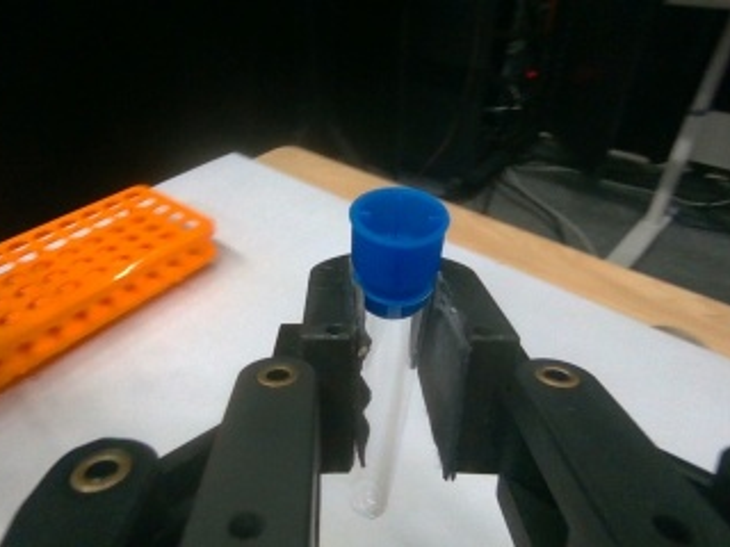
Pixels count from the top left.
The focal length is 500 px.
foreground pick, pixel x=375, y=222 vs pixel x=678, y=347: pixel x=375, y=222
closer: the blue cap at x=400, y=245 or pixel x=3, y=78: the blue cap at x=400, y=245
range delta pixel x=537, y=119 minus pixel x=678, y=329: 1.633 metres
the blue cap at x=400, y=245 → pixel x=3, y=78 length: 1.160 metres
pixel x=313, y=99 camera range: 1.652 metres
pixel x=555, y=58 distance from viewpoint: 1.943 metres
point-to-point distance pixel x=313, y=99–pixel x=678, y=347: 1.475 metres
